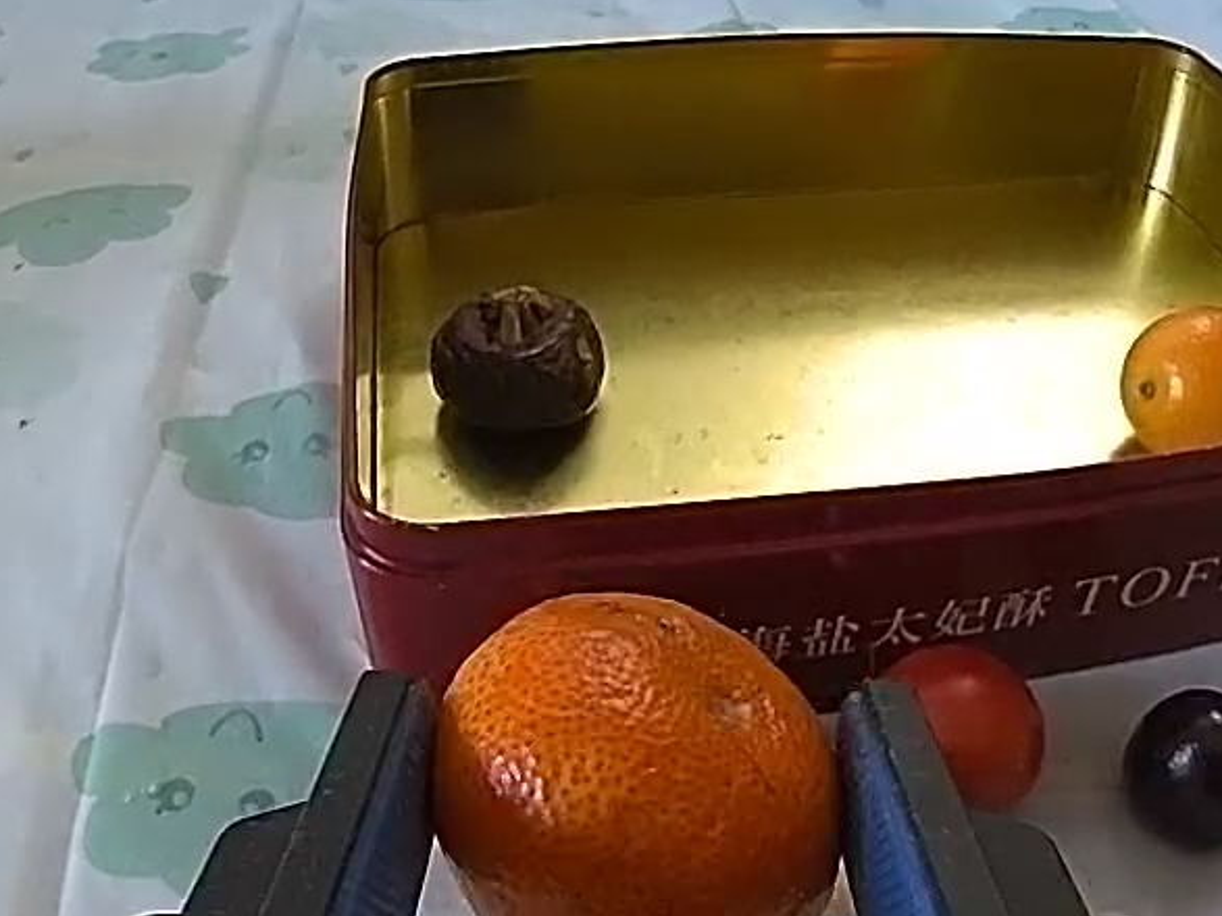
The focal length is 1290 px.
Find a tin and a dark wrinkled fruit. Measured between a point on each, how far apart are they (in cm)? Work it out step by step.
Tin: at (935, 579), depth ≈ 20.5 cm
Dark wrinkled fruit: at (517, 359), depth ≈ 26.8 cm
Gap across the image ≈ 8.3 cm
Depth gap = 26.8 - 20.5 = 6.3 cm
Straight-line distance = √(gap across the image² + depth gap²) = √(8.3² + 6.3²) = 10.4 cm
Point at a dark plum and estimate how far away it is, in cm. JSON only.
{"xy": [1202, 767], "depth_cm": 18.8}
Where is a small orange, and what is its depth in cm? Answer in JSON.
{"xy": [1206, 375], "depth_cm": 25.7}
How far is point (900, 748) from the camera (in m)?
0.108
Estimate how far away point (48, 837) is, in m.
0.194
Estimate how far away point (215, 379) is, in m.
0.297
